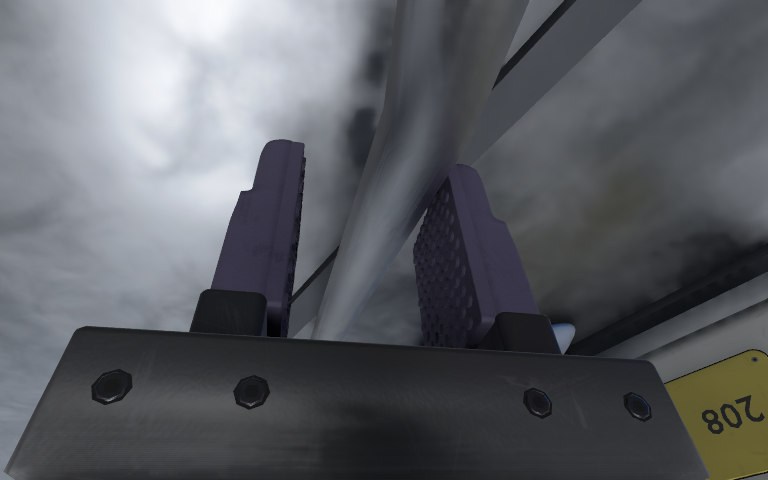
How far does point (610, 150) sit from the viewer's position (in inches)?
10.01

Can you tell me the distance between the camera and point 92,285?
0.324 m

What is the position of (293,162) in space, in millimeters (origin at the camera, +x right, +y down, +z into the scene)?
(-22, -19, 107)

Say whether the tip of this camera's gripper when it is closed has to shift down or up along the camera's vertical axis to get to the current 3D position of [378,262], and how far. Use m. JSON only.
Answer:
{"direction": "down", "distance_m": 0.019}

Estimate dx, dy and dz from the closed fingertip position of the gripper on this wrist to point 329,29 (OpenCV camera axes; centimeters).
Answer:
(-1.9, -8.5, 6.6)

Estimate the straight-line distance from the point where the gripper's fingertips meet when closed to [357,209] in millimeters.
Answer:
4

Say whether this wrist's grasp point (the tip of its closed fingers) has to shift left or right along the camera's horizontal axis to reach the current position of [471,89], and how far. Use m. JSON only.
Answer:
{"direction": "right", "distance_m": 0.022}

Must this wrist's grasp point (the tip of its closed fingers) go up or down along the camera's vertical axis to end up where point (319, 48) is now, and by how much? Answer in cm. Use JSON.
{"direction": "up", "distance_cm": 7.9}

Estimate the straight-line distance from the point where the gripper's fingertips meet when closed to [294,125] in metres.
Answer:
0.121

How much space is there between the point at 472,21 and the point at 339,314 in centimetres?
16.8

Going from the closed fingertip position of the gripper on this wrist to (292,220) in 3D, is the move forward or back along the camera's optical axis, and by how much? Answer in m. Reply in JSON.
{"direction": "back", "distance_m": 0.037}

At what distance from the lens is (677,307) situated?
370mm

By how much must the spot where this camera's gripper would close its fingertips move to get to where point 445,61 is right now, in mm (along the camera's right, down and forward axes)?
(16, -19, -58)

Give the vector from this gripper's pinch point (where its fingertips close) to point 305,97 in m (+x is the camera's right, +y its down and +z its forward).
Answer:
(-0.035, -0.062, 0.090)

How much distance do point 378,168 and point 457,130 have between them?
1.01 inches

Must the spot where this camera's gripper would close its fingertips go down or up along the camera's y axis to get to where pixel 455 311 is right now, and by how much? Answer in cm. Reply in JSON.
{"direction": "down", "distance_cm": 2.8}

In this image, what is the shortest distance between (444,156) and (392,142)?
0.012m

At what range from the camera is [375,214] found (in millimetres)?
124

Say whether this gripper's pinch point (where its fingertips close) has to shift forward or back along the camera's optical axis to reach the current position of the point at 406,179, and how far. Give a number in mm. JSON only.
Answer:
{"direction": "back", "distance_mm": 26}

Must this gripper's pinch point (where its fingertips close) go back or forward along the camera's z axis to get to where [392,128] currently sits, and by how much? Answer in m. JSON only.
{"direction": "back", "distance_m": 0.036}
